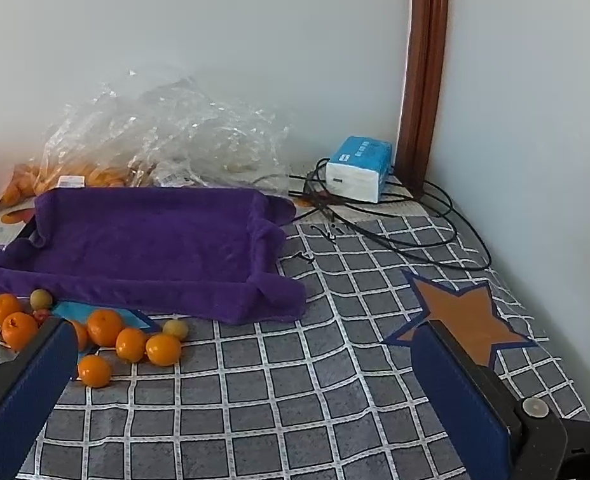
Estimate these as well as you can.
From the camera's point of view, which is nearer: the point at (x=339, y=290) or the point at (x=351, y=176)?
The point at (x=339, y=290)

Range to the point at (x=120, y=143)?
60.1 cm

depth of the point at (x=330, y=74)
67.0 cm

closer one? the point at (x=390, y=298) / the point at (x=406, y=202)
The point at (x=390, y=298)

Give the 3D distance separating the point at (x=339, y=290) and the point at (x=406, y=202).
26.3 cm

If you stretched a string from the point at (x=299, y=149) straight to the point at (x=330, y=74), how long would it be?
15.6 cm

